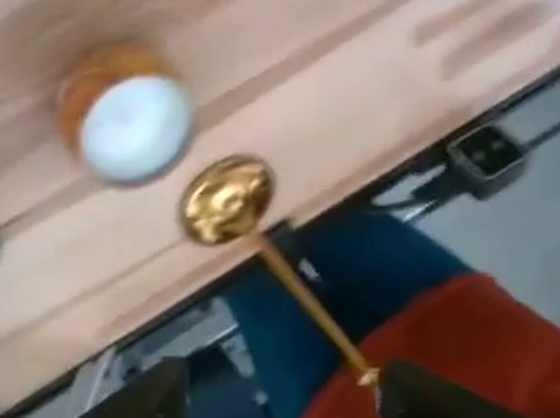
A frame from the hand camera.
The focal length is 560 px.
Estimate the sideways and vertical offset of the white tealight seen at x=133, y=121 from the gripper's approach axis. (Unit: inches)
2.2 inches to the left / 1.6 inches up
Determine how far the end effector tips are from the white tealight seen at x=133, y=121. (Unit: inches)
Roughly 7.0 inches
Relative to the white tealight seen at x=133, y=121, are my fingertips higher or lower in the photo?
Lower
